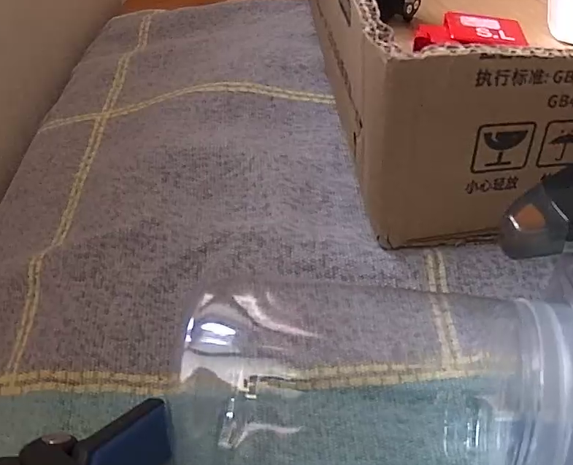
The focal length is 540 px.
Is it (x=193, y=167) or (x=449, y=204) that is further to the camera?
(x=193, y=167)

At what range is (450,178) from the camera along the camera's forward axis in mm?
168

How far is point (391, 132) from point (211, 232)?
0.267 ft

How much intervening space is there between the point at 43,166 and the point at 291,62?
14.0 cm

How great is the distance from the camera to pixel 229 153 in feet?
0.769

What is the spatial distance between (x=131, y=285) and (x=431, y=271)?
0.106 metres

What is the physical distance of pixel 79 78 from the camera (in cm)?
30.8

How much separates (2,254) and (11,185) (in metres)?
0.048

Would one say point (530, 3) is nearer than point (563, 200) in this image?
No

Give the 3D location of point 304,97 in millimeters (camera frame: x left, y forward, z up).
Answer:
(-8, 263, 67)

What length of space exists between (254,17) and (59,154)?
0.534 ft

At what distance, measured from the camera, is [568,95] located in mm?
148

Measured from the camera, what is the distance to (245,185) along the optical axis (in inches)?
8.63

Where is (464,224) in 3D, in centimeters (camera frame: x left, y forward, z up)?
(-6.2, 18.4, 0.3)

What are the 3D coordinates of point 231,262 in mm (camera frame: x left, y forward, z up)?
(19, 192, -10)

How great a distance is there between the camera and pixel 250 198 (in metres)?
0.213

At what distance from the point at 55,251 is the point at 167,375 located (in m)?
0.077

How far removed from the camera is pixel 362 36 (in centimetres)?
15.8

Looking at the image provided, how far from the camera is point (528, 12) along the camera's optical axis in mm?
326

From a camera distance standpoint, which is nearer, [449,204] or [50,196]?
[449,204]

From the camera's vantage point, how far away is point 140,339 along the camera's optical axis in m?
0.174

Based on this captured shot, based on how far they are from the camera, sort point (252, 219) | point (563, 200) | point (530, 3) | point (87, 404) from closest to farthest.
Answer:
point (563, 200) < point (87, 404) < point (252, 219) < point (530, 3)

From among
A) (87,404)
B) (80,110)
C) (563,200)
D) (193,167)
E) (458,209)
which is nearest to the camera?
(563,200)
